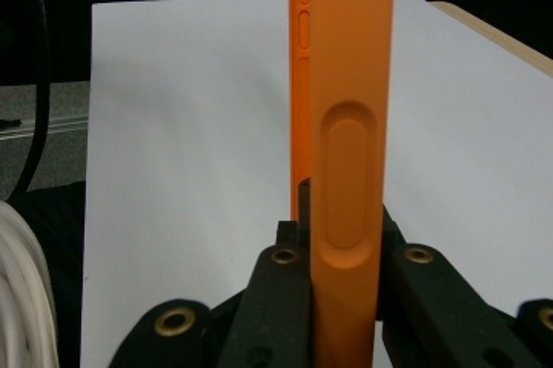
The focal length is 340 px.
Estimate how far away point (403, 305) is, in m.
0.064
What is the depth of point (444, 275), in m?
0.066
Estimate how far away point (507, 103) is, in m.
0.349
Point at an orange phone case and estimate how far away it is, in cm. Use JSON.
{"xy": [349, 23], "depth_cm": 5.1}
